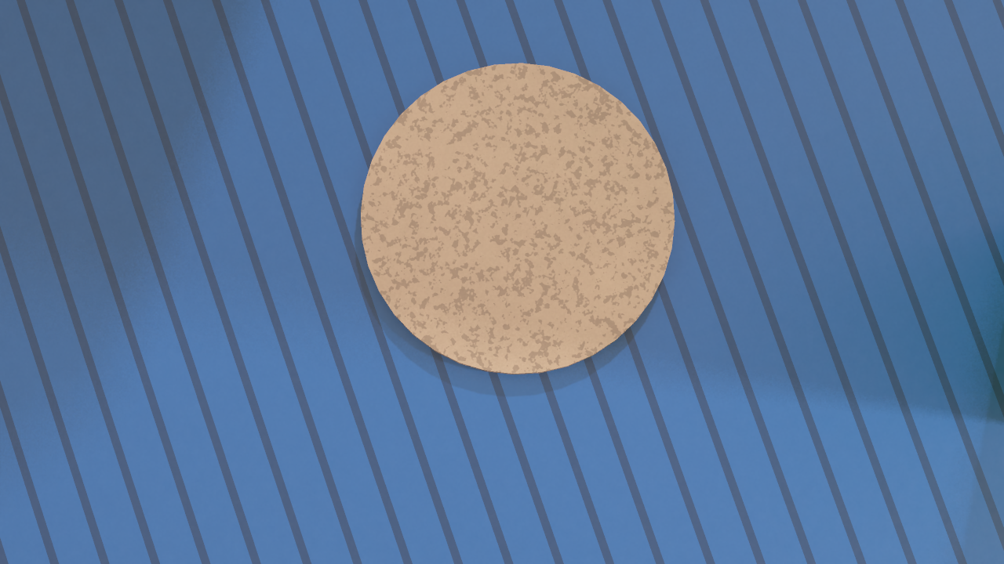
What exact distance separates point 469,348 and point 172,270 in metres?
0.086

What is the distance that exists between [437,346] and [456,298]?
1.4 centimetres

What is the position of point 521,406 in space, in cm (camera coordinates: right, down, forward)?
(0.5, 3.5, 52.7)

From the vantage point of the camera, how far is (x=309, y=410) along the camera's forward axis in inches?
20.73

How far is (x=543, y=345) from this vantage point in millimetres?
525

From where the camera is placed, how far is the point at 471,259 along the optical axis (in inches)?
20.76

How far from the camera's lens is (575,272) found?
527mm

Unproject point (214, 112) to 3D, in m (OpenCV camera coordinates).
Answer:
(-0.081, -0.048, 0.536)

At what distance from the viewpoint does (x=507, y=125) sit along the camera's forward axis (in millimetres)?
531

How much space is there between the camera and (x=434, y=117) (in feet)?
1.744

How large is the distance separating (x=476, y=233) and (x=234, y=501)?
100 millimetres

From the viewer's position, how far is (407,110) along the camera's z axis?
1.745 ft

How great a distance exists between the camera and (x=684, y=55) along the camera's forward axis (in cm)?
53.8
